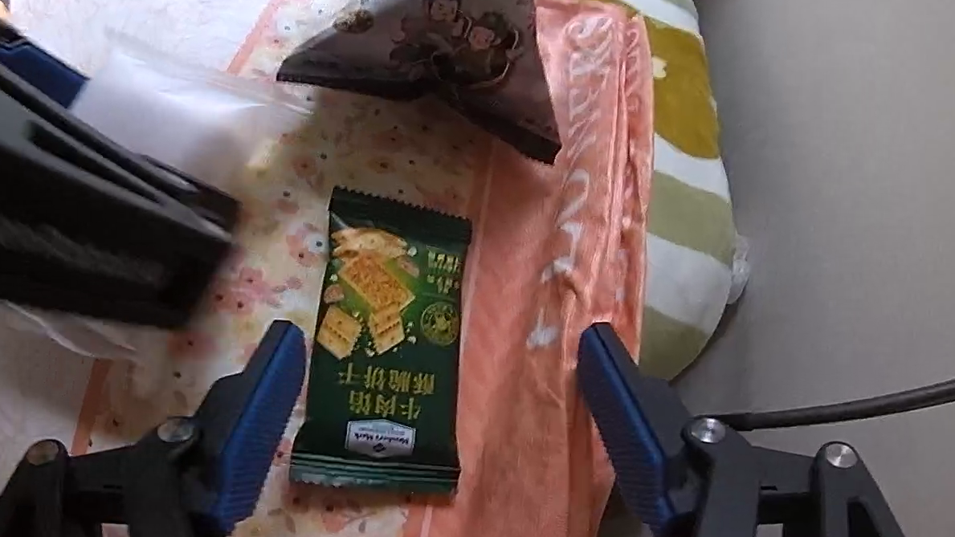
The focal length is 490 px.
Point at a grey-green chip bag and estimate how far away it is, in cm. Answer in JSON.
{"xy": [385, 351], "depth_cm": 14.8}
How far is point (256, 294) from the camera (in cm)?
14.7
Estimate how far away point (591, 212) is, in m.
0.16
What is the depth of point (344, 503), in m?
0.13
